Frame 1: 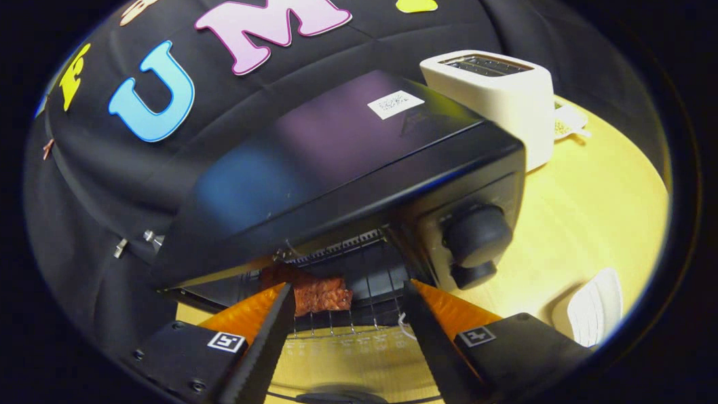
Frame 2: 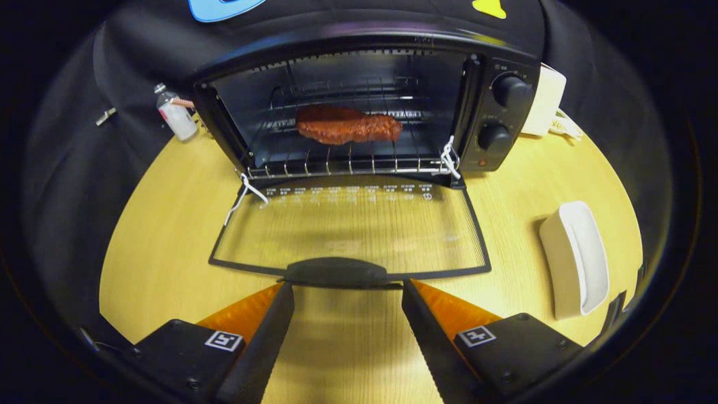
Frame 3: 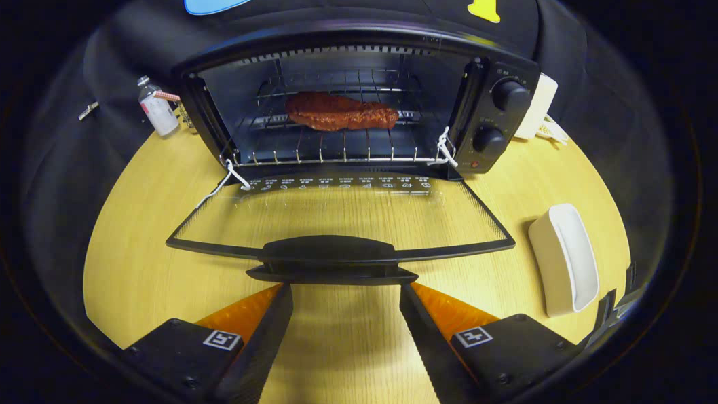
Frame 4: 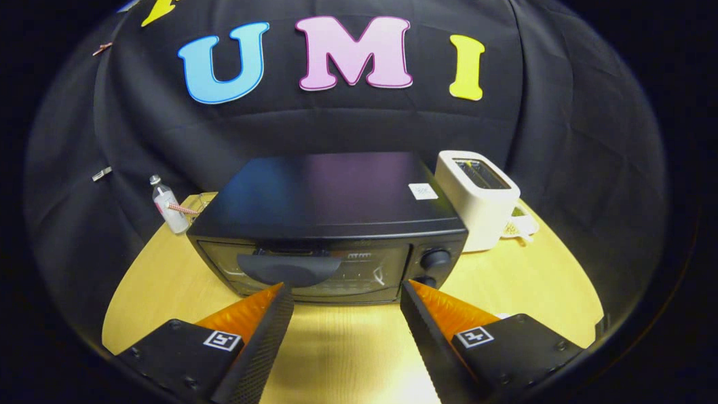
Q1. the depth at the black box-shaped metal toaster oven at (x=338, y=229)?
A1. 21.0 cm, roughly.

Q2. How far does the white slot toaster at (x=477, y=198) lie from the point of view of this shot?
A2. About 32.1 cm from the camera.

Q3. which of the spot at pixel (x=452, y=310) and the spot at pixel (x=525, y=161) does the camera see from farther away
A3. My answer is the spot at pixel (x=525, y=161).

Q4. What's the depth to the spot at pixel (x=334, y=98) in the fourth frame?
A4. I'd say 65.2 cm.

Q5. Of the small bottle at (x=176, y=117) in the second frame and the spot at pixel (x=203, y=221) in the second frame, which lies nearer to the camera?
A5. It's the spot at pixel (x=203, y=221) in the second frame.

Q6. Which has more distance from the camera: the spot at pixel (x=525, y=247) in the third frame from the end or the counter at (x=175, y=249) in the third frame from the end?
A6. It would be the counter at (x=175, y=249) in the third frame from the end.

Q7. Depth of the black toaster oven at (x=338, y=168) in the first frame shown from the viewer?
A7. Looks like 11.5 cm.

